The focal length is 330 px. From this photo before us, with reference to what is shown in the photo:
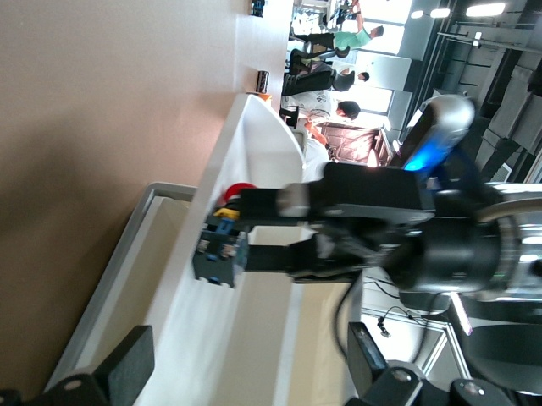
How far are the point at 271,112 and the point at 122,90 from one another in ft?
0.529

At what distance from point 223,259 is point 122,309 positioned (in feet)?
0.730

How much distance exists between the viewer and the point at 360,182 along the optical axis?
22.4cm

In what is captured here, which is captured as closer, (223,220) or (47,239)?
(223,220)

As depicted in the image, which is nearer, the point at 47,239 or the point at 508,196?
the point at 508,196

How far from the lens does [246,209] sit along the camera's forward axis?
0.789 ft

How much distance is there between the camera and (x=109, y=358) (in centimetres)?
11.9

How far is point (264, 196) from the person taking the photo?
246mm

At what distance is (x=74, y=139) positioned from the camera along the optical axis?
0.291 meters

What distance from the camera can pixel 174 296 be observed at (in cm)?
19.9

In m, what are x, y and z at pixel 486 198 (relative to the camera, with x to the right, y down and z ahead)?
(0.159, -0.006, 0.243)

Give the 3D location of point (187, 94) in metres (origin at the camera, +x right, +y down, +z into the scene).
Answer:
(-0.134, -0.176, 0.510)

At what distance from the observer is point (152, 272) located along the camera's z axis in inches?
17.01

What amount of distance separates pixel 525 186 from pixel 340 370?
10.23 inches

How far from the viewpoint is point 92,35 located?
0.955ft

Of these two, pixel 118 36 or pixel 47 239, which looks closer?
pixel 47 239

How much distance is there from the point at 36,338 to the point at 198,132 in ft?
1.295

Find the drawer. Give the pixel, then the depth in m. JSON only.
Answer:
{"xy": [182, 314], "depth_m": 0.226}

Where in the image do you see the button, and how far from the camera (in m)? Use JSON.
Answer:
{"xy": [223, 253], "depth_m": 0.226}
